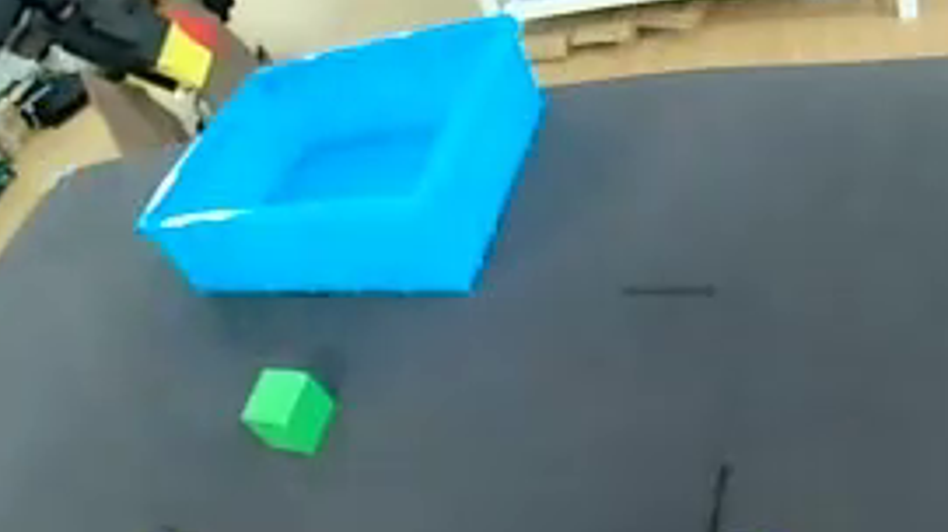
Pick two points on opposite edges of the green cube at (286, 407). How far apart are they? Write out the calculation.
Actual size ≈ 4.3 cm
Edges: (253, 392), (329, 427)
Apparent size = √((329 - 253)² + (427 - 392)²) = 84 px
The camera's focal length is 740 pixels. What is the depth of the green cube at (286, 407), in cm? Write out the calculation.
Depth = focal length × actual size / apparent size = 740 × 4.3 / 84 = 37.9 cm
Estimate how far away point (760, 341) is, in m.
0.31
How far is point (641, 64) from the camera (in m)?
1.75
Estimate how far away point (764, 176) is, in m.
0.37
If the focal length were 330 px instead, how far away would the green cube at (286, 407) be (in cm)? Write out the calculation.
Depth = focal length × actual size / apparent size = 330 × 4.3 / 84 = 16.9 cm
